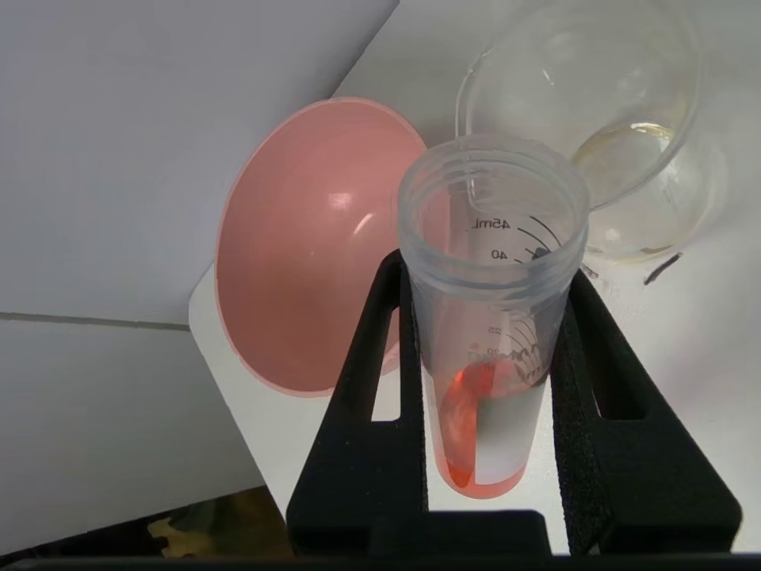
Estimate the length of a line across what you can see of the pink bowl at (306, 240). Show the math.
True size ≈ 14.9 cm
Edges: (247, 367), (367, 99)
Size in pixels = √((367 − 247)² + (367 − 99)²) = 294 px
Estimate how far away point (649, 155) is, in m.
0.251
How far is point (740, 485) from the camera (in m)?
0.216
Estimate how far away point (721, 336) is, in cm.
22.7
